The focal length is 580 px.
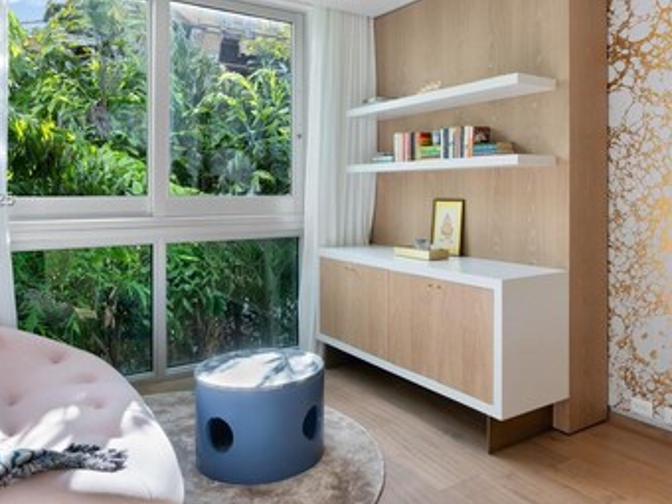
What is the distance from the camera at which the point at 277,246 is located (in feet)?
14.1

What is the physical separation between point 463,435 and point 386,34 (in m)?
2.83

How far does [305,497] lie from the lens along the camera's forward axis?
95.3 inches

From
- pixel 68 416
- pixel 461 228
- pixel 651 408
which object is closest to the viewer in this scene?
pixel 68 416

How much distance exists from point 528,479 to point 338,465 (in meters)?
0.84

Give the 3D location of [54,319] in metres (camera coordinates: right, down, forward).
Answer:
(-1.63, 0.38, 3.66)

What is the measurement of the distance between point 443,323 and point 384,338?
0.56 meters

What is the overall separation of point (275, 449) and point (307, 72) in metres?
2.73

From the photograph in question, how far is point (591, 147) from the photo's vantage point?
2.97 metres

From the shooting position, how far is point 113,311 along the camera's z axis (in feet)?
12.5

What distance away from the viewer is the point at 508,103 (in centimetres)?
327

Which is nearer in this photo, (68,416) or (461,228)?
(68,416)

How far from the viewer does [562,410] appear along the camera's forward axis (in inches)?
120

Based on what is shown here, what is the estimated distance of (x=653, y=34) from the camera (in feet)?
9.02

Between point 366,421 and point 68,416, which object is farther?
point 366,421

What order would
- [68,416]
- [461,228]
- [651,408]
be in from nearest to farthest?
[68,416] → [651,408] → [461,228]

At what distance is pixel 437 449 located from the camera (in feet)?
9.68

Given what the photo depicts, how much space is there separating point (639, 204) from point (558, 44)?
0.94 metres

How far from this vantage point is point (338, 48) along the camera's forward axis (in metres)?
4.15

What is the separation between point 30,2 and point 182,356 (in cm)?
233

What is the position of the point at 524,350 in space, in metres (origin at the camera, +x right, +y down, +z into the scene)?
(0.92, 0.47, 2.81)

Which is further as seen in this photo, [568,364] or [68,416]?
[568,364]

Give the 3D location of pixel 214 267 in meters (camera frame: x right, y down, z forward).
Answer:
(-0.80, 0.09, 4.07)
